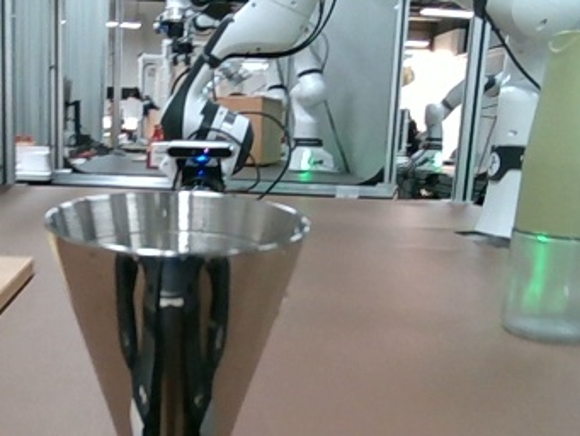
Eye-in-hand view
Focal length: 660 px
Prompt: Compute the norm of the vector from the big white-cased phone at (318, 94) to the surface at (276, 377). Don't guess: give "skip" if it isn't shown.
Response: skip

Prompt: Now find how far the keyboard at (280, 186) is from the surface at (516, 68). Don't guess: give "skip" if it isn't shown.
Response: skip

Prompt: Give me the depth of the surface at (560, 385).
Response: ~17.4 in

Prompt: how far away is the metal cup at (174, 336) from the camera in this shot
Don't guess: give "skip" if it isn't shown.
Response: ~3.8 in

